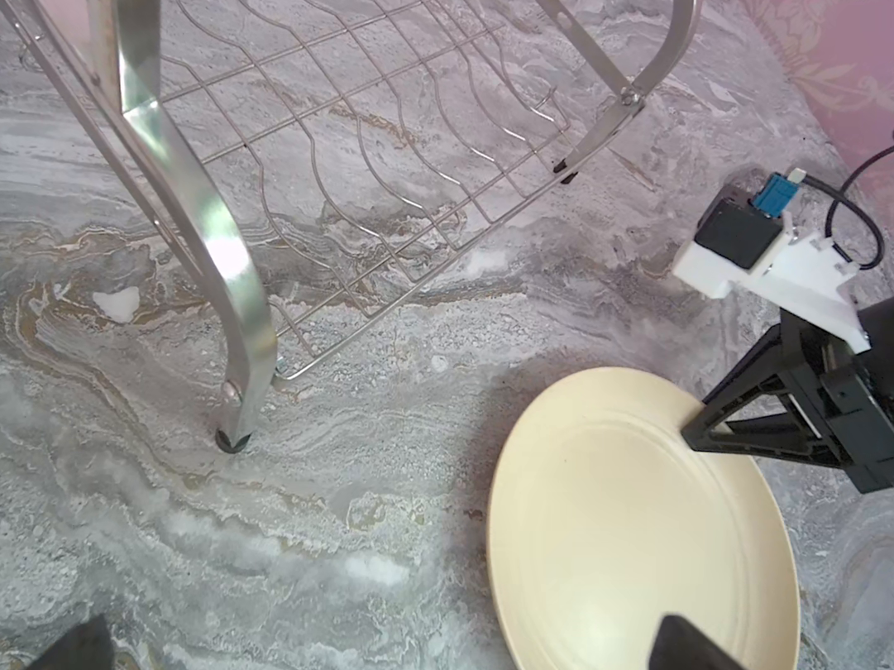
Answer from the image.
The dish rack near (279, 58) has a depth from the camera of 37.4 cm.
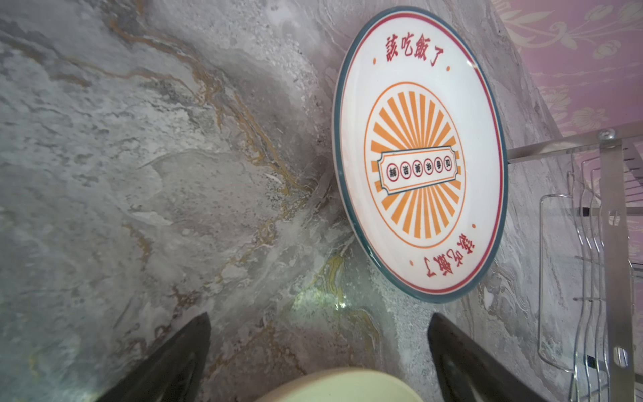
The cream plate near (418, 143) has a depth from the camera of 18.3 cm.
